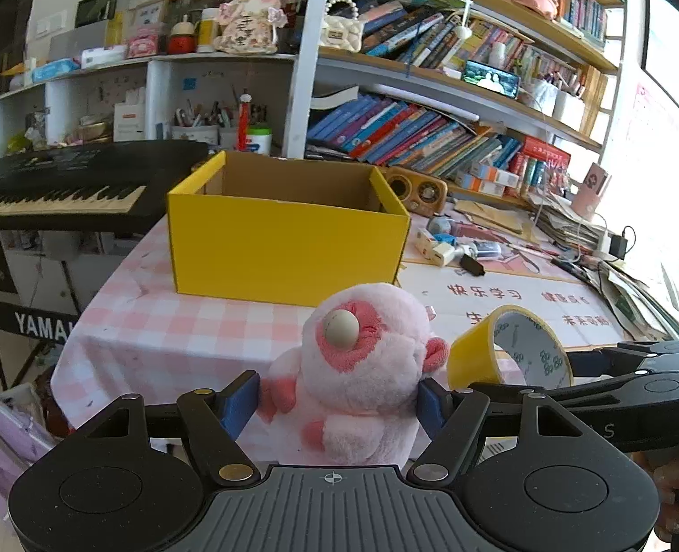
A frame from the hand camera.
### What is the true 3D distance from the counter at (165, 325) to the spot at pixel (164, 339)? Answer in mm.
Estimated: 20 millimetres.

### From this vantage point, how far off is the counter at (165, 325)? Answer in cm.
That's 29.5 centimetres.

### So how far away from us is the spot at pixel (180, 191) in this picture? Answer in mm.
Looks like 300 millimetres.

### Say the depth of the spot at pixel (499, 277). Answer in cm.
51.4 centimetres, roughly.

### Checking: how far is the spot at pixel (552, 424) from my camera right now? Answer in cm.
Depth: 7.3 centimetres.

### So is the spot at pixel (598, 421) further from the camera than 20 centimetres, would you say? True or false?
false

